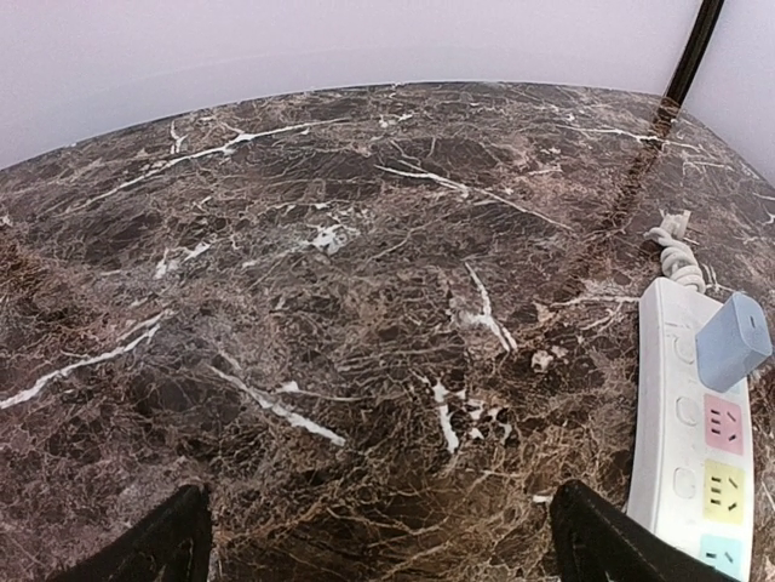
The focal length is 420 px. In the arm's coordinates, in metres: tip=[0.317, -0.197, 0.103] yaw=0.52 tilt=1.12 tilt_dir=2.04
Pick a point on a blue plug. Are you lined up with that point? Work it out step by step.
Blue plug: at (733, 342)
Spot straight below the gripper: (367, 547)
Error right in the picture ≈ 0.193 m
Error up in the picture ≈ 0.067 m
Picture right, in the arm's axes = (cos(yaw), sin(yaw)) = (cos(0.52), sin(0.52)) = (0.868, 0.497)
Picture up, in the arm's axes = (-sin(yaw), cos(yaw)) = (-0.497, 0.868)
Move = error right × picture right + error up × picture up = 0.193 × (0.868, 0.497) + 0.067 × (-0.497, 0.868) = (0.134, 0.154) m
New position = tip + move = (0.317, -0.197) + (0.134, 0.154) = (0.451, -0.043) m
Length of the move = √(0.134² + 0.154²) = 0.204 m
Lined up (within 0.02 m)? 0.204 ≥ 0.02, so no
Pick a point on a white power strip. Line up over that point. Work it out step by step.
White power strip: at (693, 472)
Spot straight below the gripper: (367, 547)
Error right in the picture ≈ 0.164 m
Error up in the picture ≈ 0.011 m
Picture right, in the arm's axes = (cos(yaw), sin(yaw)) = (cos(0.52), sin(0.52)) = (0.868, 0.497)
Picture up, in the arm's axes = (-sin(yaw), cos(yaw)) = (-0.497, 0.868)
Move = error right × picture right + error up × picture up = 0.164 × (0.868, 0.497) + 0.011 × (-0.497, 0.868) = (0.137, 0.091) m
New position = tip + move = (0.317, -0.197) + (0.137, 0.091) = (0.454, -0.106) m
Length of the move = √(0.137² + 0.091²) = 0.164 m
Already lined up (within 0.02 m)? 0.164 ≥ 0.02, so no
